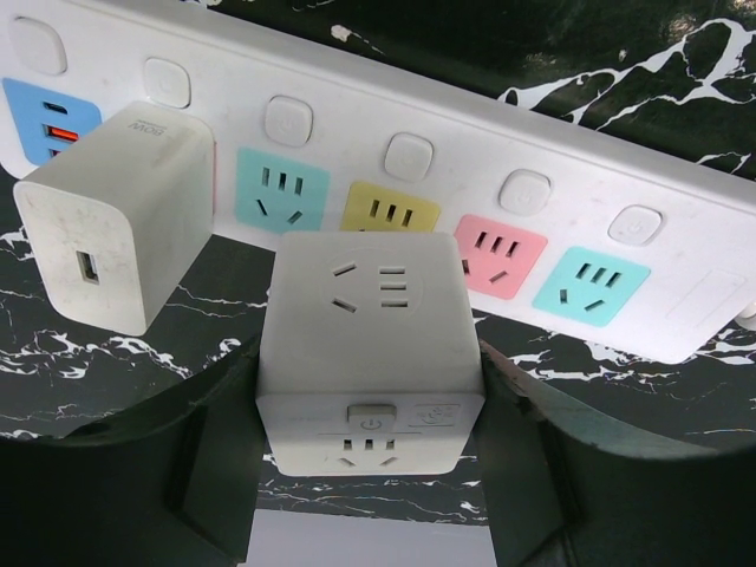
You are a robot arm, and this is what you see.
Which direction, as seen by the camera, would carry the white power strip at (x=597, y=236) toward the white charger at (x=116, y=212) rather than away from it: right or left?
Answer:
left
Because of the white power strip, which side of the frame is the risky lane, left or right?
Answer:
right
